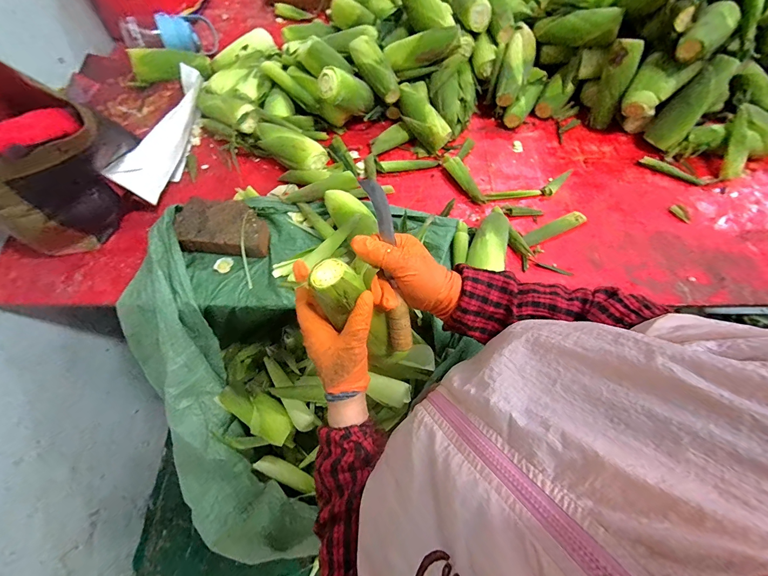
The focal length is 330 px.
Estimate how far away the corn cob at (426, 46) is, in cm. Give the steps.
Endpoints: (388, 62), (460, 35)
True size ≈ 18.7 cm
Size in the image = √((460 - 388)² + (62 - 35)²) = 77 px
Distance = focal length × true size / size in the image = 330 × 18.7 / 77 = 80.1 cm
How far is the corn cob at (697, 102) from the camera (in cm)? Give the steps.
Endpoints: (735, 58), (652, 145)
True size ≈ 27.5 cm
Size in the image = √((735 - 652)² + (145 - 58)²) = 120 px
Distance = focal length × true size / size in the image = 330 × 27.5 / 120 = 75.6 cm
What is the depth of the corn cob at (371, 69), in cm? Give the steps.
Endpoints: (356, 37), (395, 102)
True size ≈ 18.4 cm
Size in the image = √((395 - 356)² + (102 - 37)²) = 76 px
Distance = focal length × true size / size in the image = 330 × 18.4 / 76 = 79.9 cm
